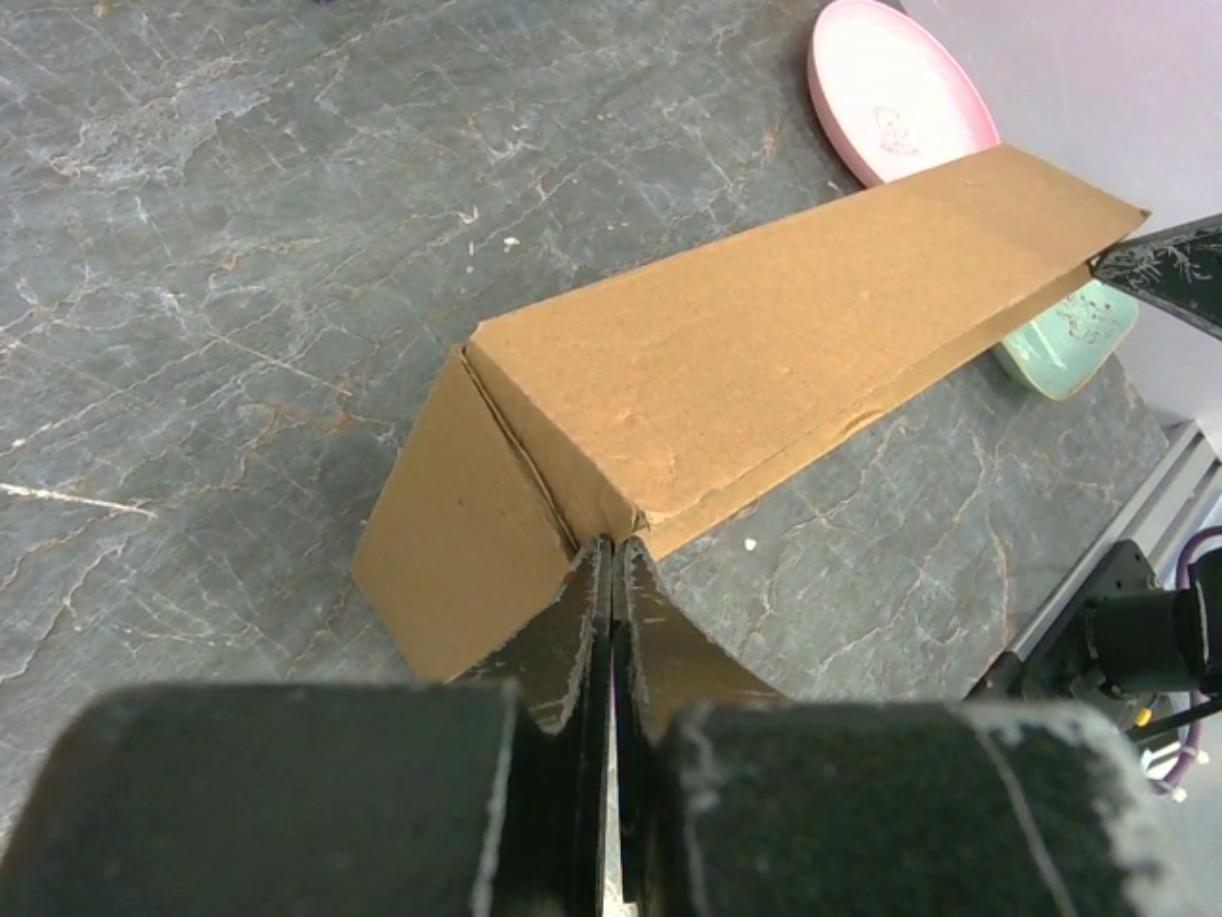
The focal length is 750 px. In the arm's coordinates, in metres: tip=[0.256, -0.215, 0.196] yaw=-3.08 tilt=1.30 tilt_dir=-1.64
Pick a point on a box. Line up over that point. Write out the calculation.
Box: at (638, 402)
Spot straight below the gripper: (502, 614)
Offset right in the image ≈ 0.002 m
Offset up in the image ≈ 0.032 m
Image right, in the arm's axes = (cos(yaw), sin(yaw)) = (cos(-3.08), sin(-3.08)) = (-0.998, -0.062)
Image up, in the arm's axes = (-sin(yaw), cos(yaw)) = (0.062, -0.998)
Move = offset right × image right + offset up × image up = 0.002 × (-0.998, -0.062) + 0.032 × (0.062, -0.998) = (0.000, -0.032) m
Target = tip + move = (0.256, -0.215) + (0.000, -0.032) = (0.256, -0.247) m
Length of the move = √(0.000² + (-0.032)²) = 0.032 m
Lined up before moving (within 0.02 m)? 0.032 ≥ 0.02, so no
